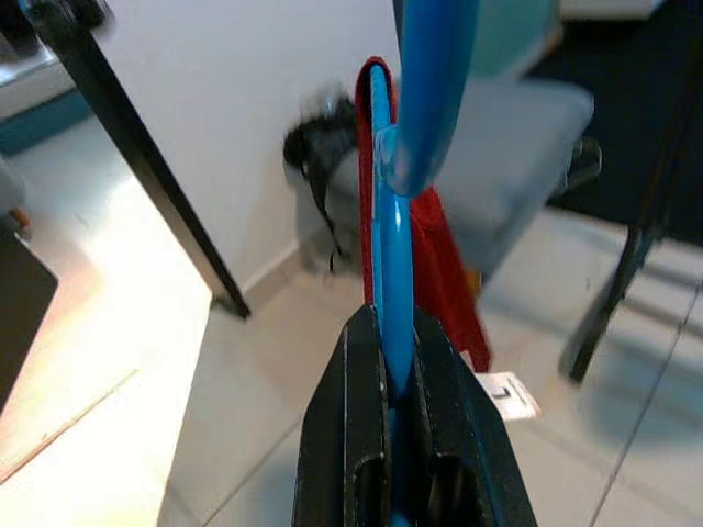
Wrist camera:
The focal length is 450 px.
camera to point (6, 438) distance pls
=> About 112.7 centimeters
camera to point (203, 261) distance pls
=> About 112.5 centimeters
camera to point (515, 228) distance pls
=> About 93.2 centimeters
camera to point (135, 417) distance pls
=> About 109.0 centimeters
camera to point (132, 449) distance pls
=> About 103.2 centimeters
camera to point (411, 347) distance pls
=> About 8.0 centimeters
